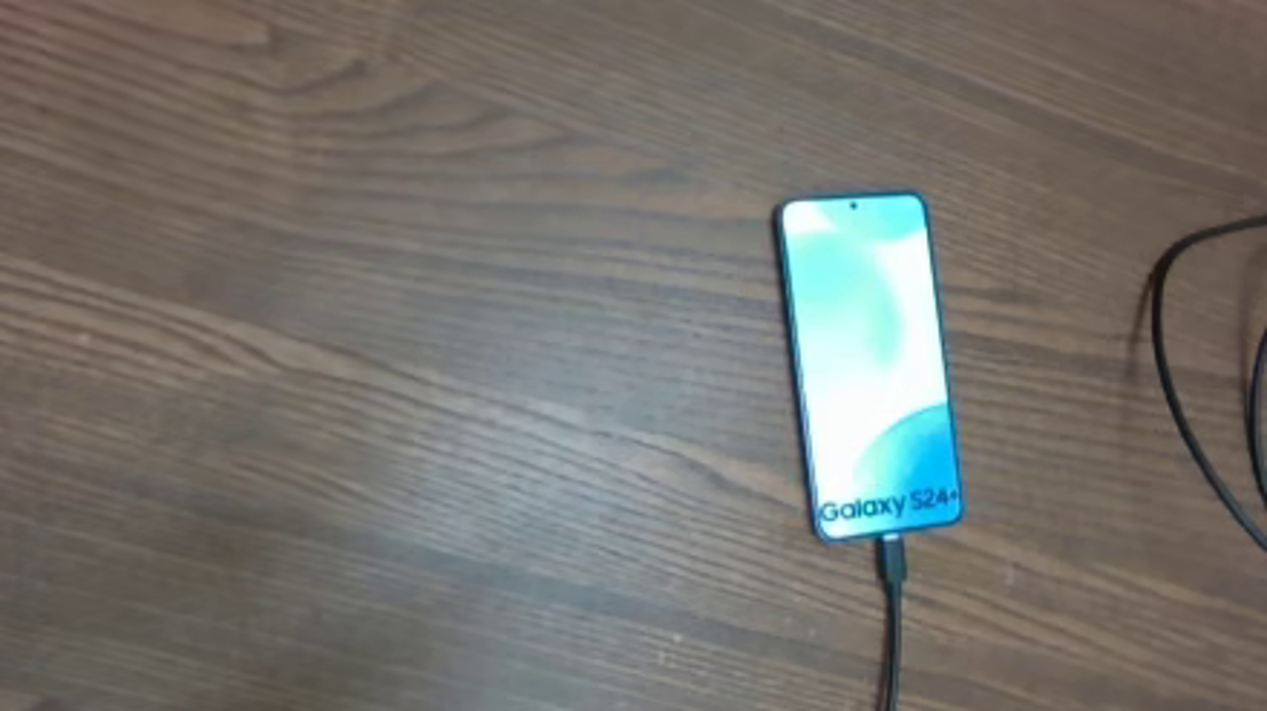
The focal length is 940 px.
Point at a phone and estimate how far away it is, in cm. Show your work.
Location: (859, 266)
Edge pixels: (848, 195), (892, 535)
Apparent span = √((892 - 848)² + (535 - 195)²) = 343 px
Physical span ≈ 15.7 cm
Distance from the camera = focal length · physical span / apparent span = 940 · 15.7 / 343 = 43.0 cm
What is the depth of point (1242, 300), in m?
0.487
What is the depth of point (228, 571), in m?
0.376
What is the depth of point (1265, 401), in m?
0.489
